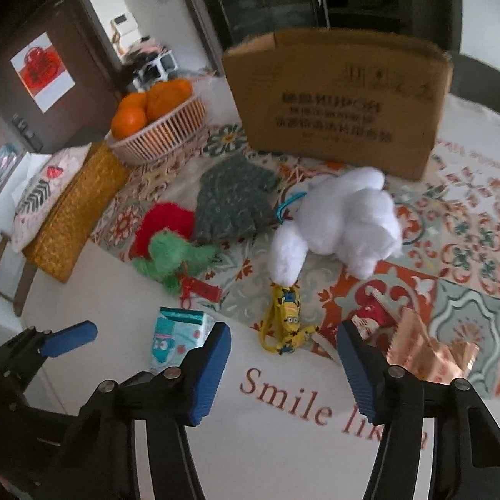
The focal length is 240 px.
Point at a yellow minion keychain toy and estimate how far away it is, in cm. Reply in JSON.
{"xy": [284, 311], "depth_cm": 18.0}
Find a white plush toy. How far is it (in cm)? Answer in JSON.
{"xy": [346, 217], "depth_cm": 17.8}
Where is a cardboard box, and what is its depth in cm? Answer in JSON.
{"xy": [350, 96], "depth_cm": 17.8}
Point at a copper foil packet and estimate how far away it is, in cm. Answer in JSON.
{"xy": [429, 360], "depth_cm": 13.6}
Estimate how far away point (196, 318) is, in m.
0.19
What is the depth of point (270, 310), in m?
0.20
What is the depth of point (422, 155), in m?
0.20
